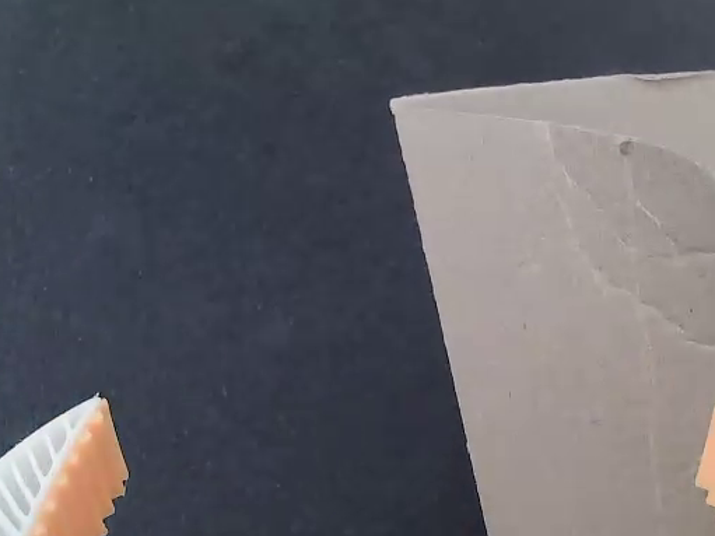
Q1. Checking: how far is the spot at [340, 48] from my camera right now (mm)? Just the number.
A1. 354

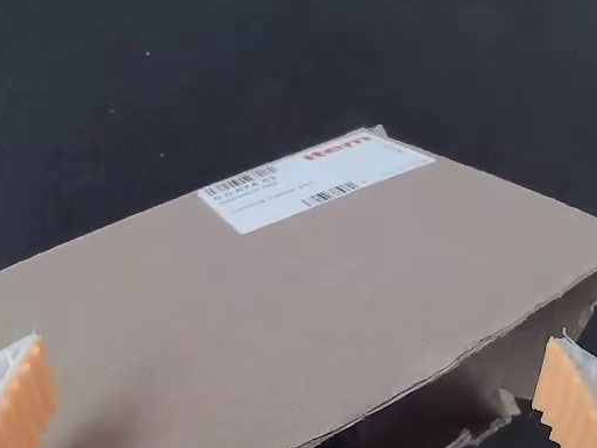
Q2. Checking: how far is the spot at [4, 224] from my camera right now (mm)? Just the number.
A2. 281

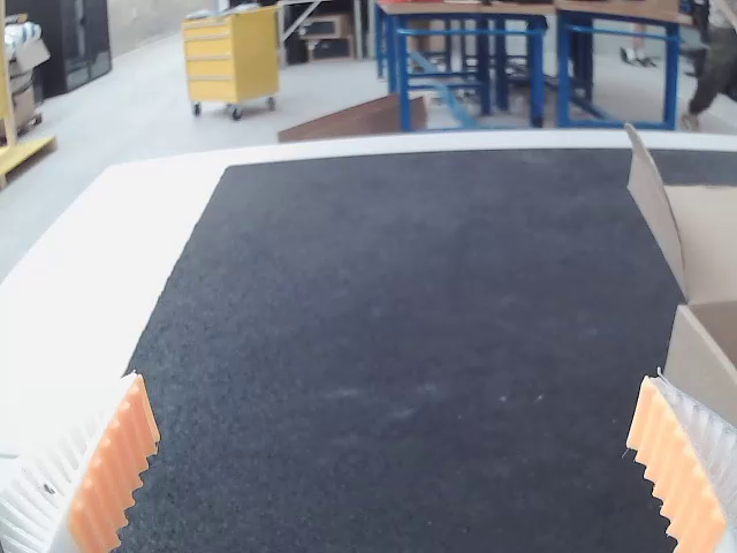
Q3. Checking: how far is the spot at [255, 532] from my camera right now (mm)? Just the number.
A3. 316

